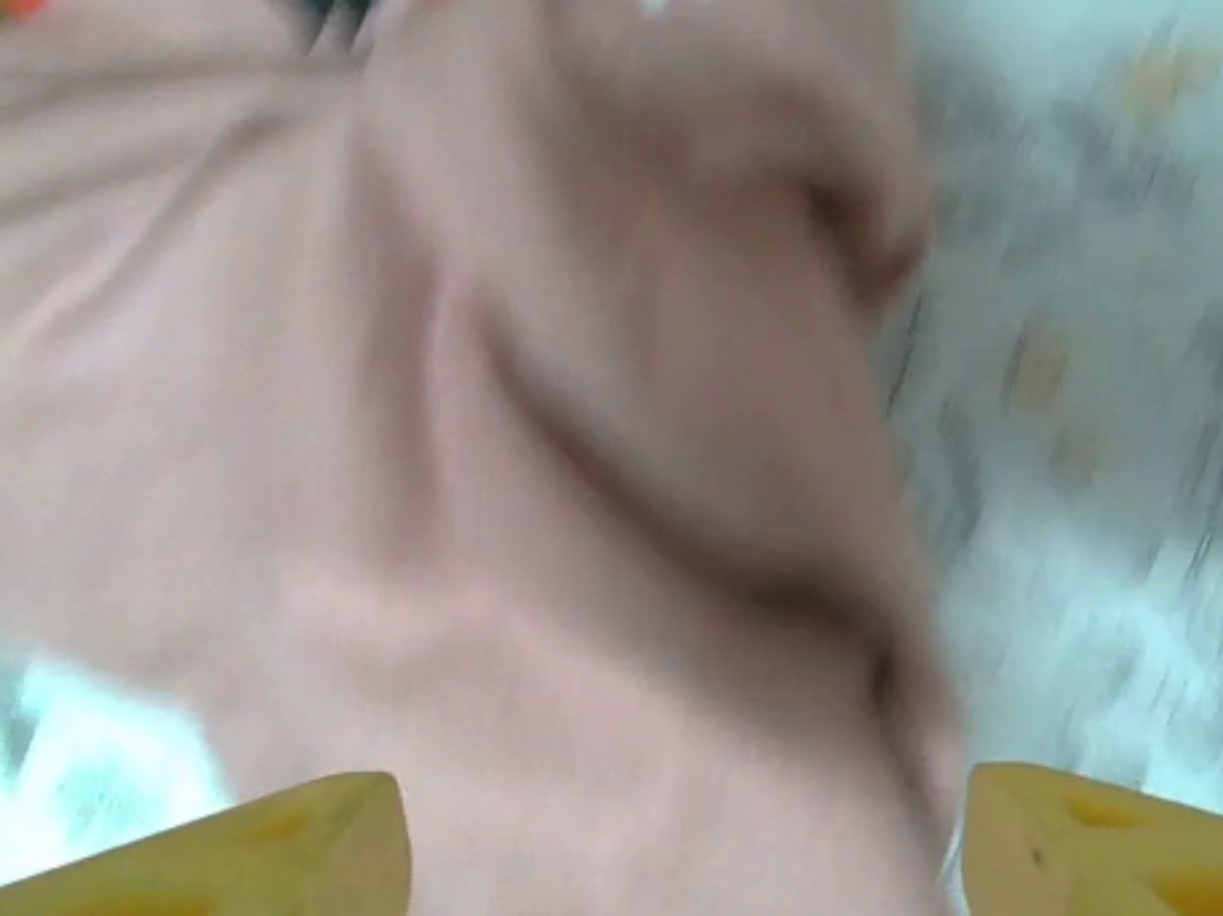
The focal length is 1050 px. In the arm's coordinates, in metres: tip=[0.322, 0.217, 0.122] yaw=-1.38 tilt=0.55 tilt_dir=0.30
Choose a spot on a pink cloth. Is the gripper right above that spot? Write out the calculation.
Pink cloth: at (407, 412)
Spot straight below the gripper: (711, 682)
Error right in the picture ≈ -0.055 m
Error up in the picture ≈ 0.048 m
Picture right, in the arm's axes = (cos(yaw), sin(yaw)) = (cos(-1.38), sin(-1.38)) = (0.190, -0.982)
Picture up, in the arm's axes = (-sin(yaw), cos(yaw)) = (0.982, 0.190)
Move = error right · picture right + error up · picture up = -0.055 · (0.190, -0.982) + 0.048 · (0.982, 0.190) = (0.037, 0.063) m
Goal = tip + move = (0.322, 0.217) + (0.037, 0.063) = (0.359, 0.280) m
Distance to move = √(0.037² + 0.063²) = 0.073 m
Lined up (within 0.02 m)? 0.073 ≥ 0.02, so no
